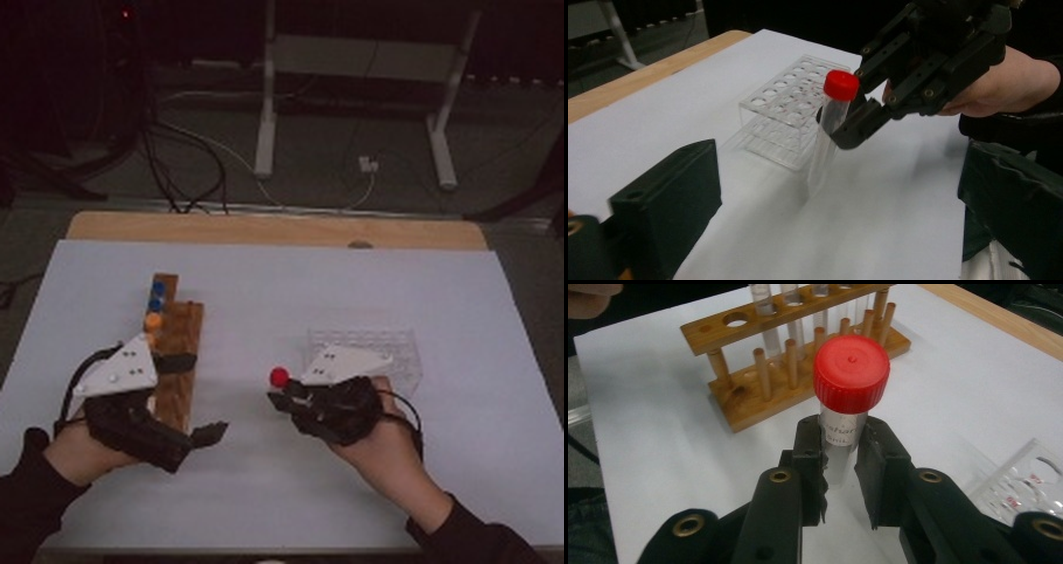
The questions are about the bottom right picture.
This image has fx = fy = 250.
> what depth is point (924,345) at
(Unit: centimeters)
33.6 cm.
> How far off is the wooden rack at (743,331) from the red cap at (851,376) in centimeters?
18.8 cm.
> What depth does the camera see the wooden rack at (743,331) at in centimeters?
21.4 cm.
> Which of these is closer to the viewer: point (778,386) or the red cap at (851,376)?
The red cap at (851,376).
> Check whether the distance from the camera to point (659,381) is below 60 cm. Yes or no?
Yes.
